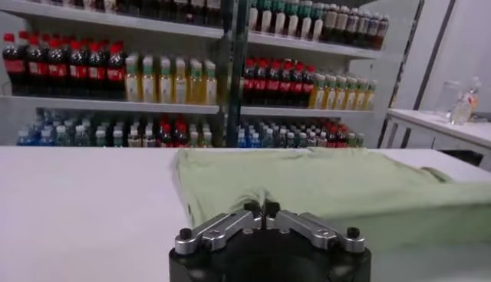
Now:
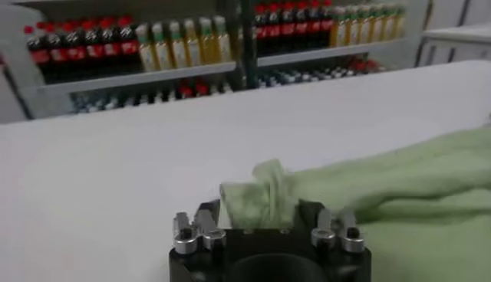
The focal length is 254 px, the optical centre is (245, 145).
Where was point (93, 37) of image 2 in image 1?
[80, 57]
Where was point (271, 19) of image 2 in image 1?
[259, 73]
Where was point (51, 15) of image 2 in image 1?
[37, 27]
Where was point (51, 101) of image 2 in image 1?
[13, 112]
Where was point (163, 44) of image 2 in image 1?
[151, 77]
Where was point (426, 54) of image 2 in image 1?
[389, 130]
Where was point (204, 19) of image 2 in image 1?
[195, 62]
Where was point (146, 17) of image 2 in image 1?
[136, 47]
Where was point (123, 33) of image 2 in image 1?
[112, 59]
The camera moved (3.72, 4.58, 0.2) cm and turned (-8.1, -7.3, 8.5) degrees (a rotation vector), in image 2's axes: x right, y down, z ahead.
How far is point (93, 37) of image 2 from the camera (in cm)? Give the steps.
Same point in image 1: (80, 57)
Lens distortion: small
Corrected for the turn = (80, 57) rotated by (8.1, 7.3, -8.5) degrees = (102, 46)
Shift in x = 102 - 93 = 9 px, too small to triangulate
Estimated depth: about 107.2 cm
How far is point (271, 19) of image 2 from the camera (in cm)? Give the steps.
Same point in image 1: (259, 73)
Lens distortion: small
Corrected for the turn = (259, 73) rotated by (8.1, 7.3, -8.5) degrees = (279, 27)
Shift in x = 279 - 271 = 8 px, too small to triangulate
Estimated depth: about 121.1 cm
